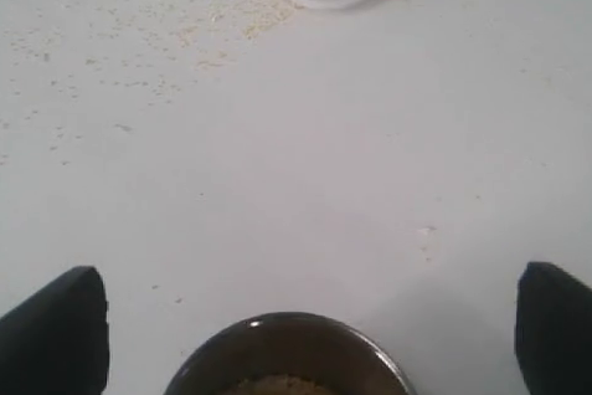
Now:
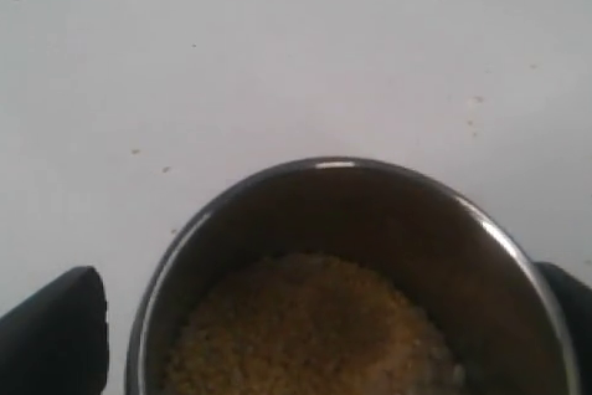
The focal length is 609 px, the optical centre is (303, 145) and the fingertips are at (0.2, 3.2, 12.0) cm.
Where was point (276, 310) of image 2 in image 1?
out of view
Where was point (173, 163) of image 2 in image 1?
[183, 294]
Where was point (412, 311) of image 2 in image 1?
out of view
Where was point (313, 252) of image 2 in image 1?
[280, 375]
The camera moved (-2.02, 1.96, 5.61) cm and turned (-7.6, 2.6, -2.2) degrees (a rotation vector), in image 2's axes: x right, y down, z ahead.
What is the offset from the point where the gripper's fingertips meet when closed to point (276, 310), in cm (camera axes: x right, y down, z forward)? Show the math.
In image 1: out of view, so can't triangulate
Estimated depth ≈ 12.9 cm
Right of the camera = (x - centre x) * depth / focal length = (276 - 303) * 12.9 / 609 = -0.6 cm
Down from the camera = (y - centre y) * depth / focal length = (310 - 145) * 12.9 / 609 = 3.5 cm
From the fingertips = (right, down, depth) - fingertips = (-0.6, 3.5, 12.9) - (0.2, 3.2, 12.0) = (-0.8, 0.3, 0.9) cm
Between the fingers? maybe
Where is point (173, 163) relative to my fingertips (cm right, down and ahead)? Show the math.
In image 1: (183, 294)
Lens distortion: small
Without the rotation = (183, 294) rotated by (7.6, -2.6, 2.2) degrees = (153, 207)
Disparity in y = 207 - 163 = 44 px
Pixels from centre = 207 - 145 = 62 px
Depth = (focal length * move down - pixels from centre * move ahead) / disparity = (609 * 1.96 - 62 * 5.61) / 44 = (1193.64 - 347.82) / 44 = 845.82 / 44 = 19.2 cm
Right of the camera = (x - centre x) * depth / focal length = (173 - 303) * 19.2 / 609 = -4.1 cm
Down from the camera = (y - centre y) * depth / focal length = (163 - 145) * 19.2 / 609 = 0.6 cm
From the fingertips = (right, down, depth) - fingertips = (-4.1, 0.6, 19.2) - (0.2, 3.2, 12.0) = (-4.3, -2.6, 7.2) cm
Between the fingers? no
